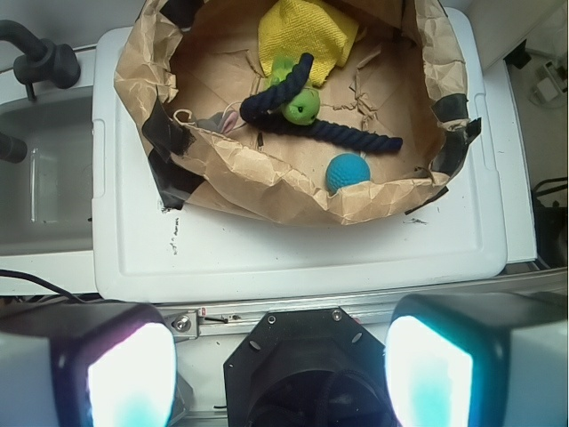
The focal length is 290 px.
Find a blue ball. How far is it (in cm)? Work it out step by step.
Location: (347, 173)
Edges: (325, 178), (366, 163)
Span in pixels = √((366 − 325)² + (178 − 163)²) = 44 px
Real span ≈ 4.1 cm
Depth = focal length × real span ÷ span in pixels = 290 × 4.1 ÷ 44 = 27.0 cm
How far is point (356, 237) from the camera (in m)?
0.314
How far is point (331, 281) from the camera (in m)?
0.310
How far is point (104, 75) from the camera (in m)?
0.329
